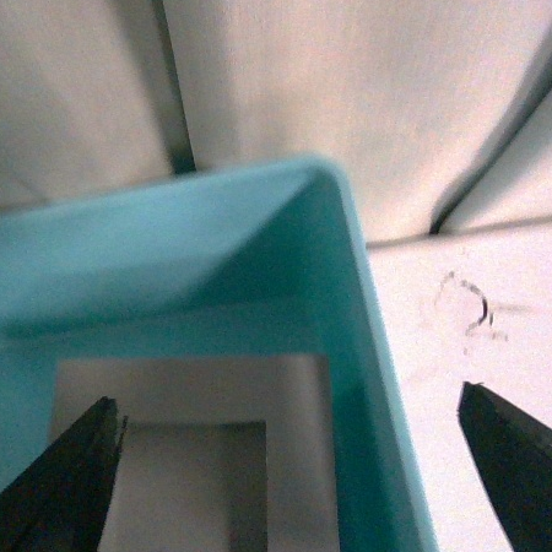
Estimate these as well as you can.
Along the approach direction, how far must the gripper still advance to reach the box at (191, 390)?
4.7 centimeters

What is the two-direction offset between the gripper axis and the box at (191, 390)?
left by 2.0 centimeters, then down by 3.9 centimeters

